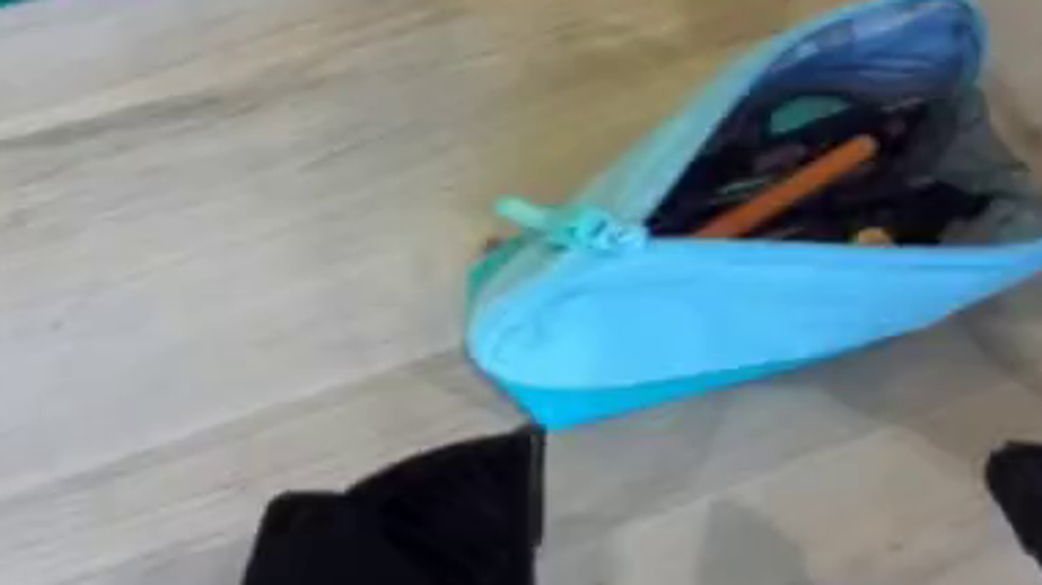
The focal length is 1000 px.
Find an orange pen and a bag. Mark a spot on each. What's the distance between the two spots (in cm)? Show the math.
Orange pen: at (860, 148), depth ~ 39.0 cm
Bag: at (627, 315), depth ~ 34.8 cm
Gap across the image ~ 11.6 cm
Depth gap = 39.0 - 34.8 = 4.2 cm
Distance = sqrt(gap across the image**2 + depth gap**2) = sqrt(11.6**2 + 4.2**2) = 12.3 cm
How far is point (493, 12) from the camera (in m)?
0.435
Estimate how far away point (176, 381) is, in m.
0.384
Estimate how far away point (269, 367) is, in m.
0.390
